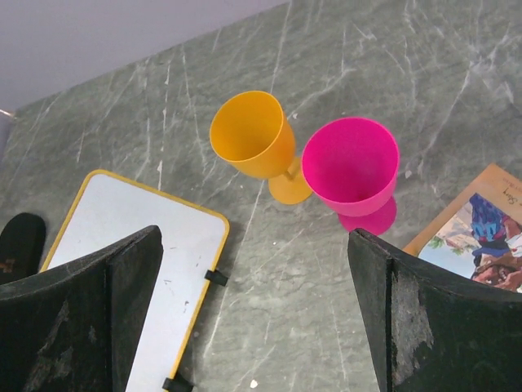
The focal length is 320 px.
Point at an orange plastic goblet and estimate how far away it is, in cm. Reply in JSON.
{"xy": [253, 138], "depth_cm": 39.5}
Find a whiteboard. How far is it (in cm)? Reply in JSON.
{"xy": [112, 206], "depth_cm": 44.0}
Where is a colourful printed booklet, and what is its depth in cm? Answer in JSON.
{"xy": [474, 238], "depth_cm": 36.0}
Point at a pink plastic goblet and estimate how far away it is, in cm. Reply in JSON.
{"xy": [351, 157], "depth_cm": 33.2}
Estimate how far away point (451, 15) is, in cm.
46.7
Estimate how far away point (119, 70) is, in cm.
72.9
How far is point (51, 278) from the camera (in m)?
0.080
